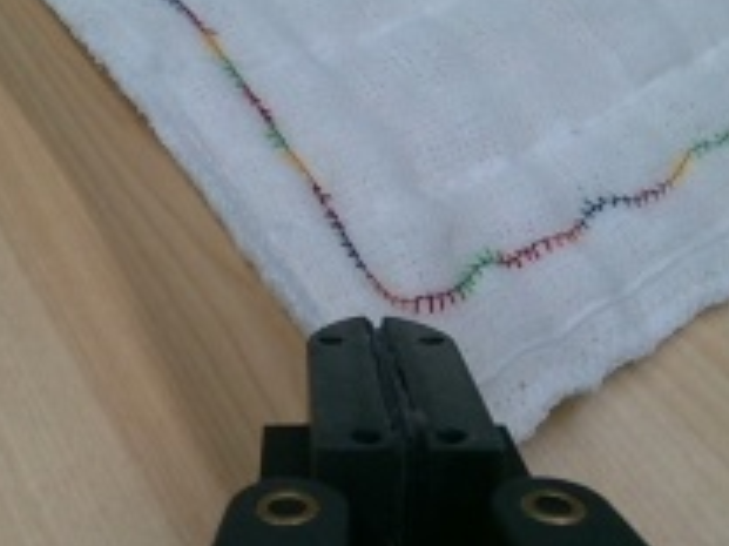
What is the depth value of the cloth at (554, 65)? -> 19.6cm
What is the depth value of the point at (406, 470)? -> 7.8cm
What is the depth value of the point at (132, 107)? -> 18.4cm
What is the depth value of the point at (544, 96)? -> 19.1cm
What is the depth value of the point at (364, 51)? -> 19.3cm
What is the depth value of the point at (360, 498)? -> 7.6cm
